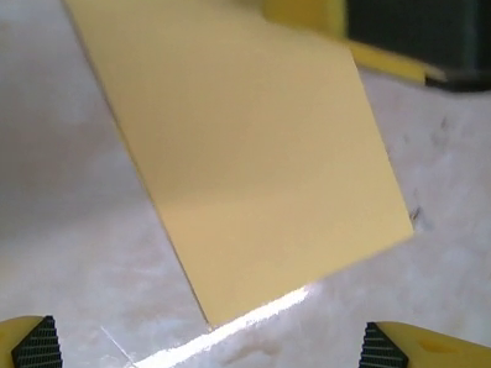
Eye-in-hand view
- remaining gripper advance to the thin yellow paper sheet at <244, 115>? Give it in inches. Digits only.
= 4.4
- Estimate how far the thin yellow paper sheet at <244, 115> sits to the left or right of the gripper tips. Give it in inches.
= 0.5 to the right
